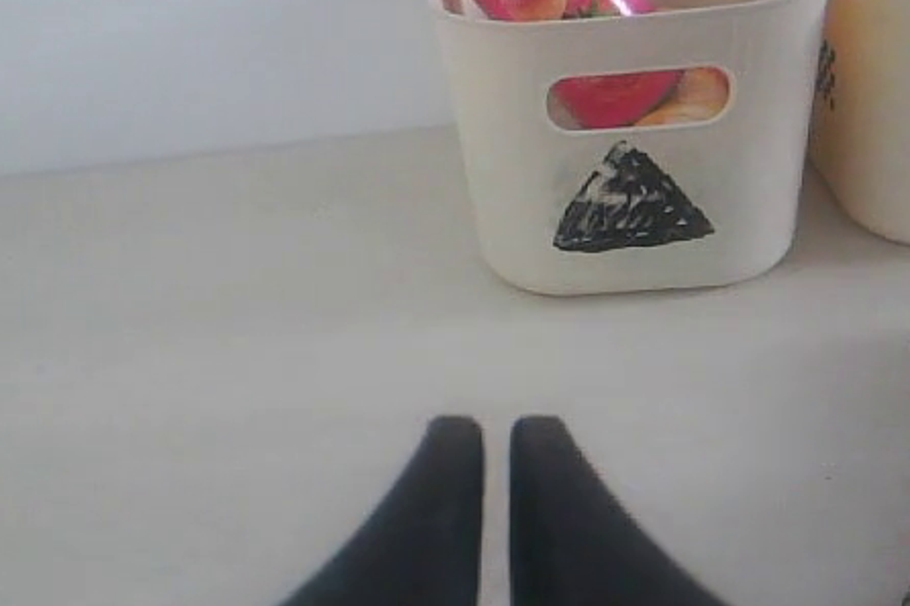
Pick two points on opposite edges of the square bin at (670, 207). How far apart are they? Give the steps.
Actual span ≈ 15.8 cm
Edges: (450, 98), (815, 76)
Span in the image = √((815 − 450)² + (98 − 76)²) = 366 px
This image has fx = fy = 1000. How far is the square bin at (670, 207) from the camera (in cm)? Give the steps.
Distance from the camera = focal length × actual span / span in the image = 1000 × 15.8 / 366 = 43.2 cm
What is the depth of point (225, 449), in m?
0.417
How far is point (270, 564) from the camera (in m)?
0.362
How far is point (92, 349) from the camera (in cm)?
49.1
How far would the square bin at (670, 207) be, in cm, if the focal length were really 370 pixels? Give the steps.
Distance from the camera = focal length × actual span / span in the image = 370 × 15.8 / 366 = 16.0 cm
